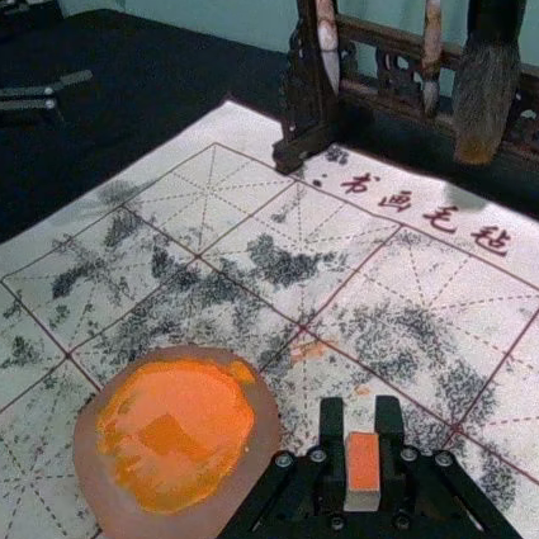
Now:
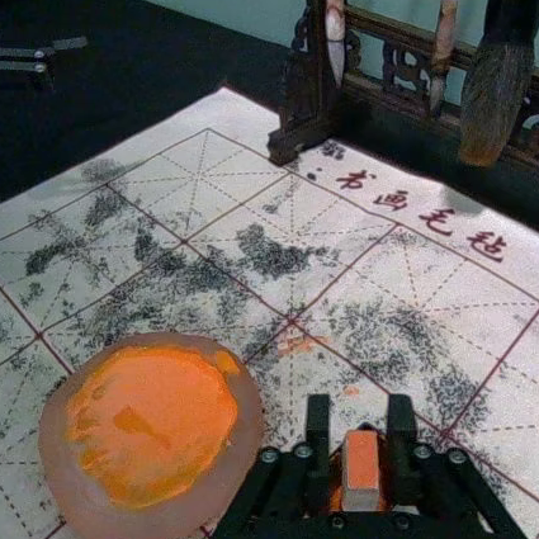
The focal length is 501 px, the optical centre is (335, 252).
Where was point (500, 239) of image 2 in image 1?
[504, 232]
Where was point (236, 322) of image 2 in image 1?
[250, 332]
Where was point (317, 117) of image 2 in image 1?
[318, 124]
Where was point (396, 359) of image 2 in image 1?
[405, 358]
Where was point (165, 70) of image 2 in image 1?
[172, 87]
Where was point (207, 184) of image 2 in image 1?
[217, 198]
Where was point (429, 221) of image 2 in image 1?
[433, 219]
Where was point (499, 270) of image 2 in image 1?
[503, 264]
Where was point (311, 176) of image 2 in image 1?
[316, 183]
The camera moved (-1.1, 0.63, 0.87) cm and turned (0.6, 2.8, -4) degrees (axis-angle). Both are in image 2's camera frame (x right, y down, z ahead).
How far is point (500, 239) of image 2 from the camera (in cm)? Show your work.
Same point in image 1: (504, 232)
Lens distortion: small
Corrected for the turn = (504, 232) rotated by (-0.6, -2.8, 4) degrees = (478, 248)
Parallax in x = 478 - 500 = -22 px
Pixels from centre = 478 - 335 = 143 px
Depth = (focal length · move right - pixels from centre · move ahead) / parallax = (501 · (-1.1) - 143 · 0.87) / (-22) = (-551.1 - 124.41) / (-22) = -675.51 / (-22) = 30.7 cm
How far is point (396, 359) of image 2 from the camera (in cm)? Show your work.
Same point in image 1: (405, 358)
Lens distortion: small
Corrected for the turn = (405, 358) rotated by (-0.6, -2.8, 4) degrees = (373, 367)
Parallax in x = 373 - 396 = -23 px
Pixels from centre = 373 - 335 = 38 px
Depth = (focal length · move right - pixels from centre · move ahead) / parallax = (501 · (-1.1) - 38 · 0.87) / (-23) = (-551.1 - 33.06) / (-23) = -584.16 / (-23) = 25.4 cm
